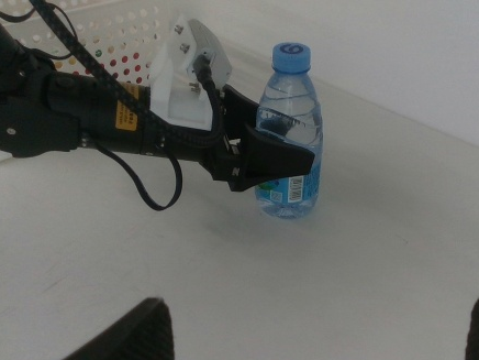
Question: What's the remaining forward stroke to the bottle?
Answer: Approx. 312 millimeters

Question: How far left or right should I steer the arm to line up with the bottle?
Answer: Left 15 millimeters

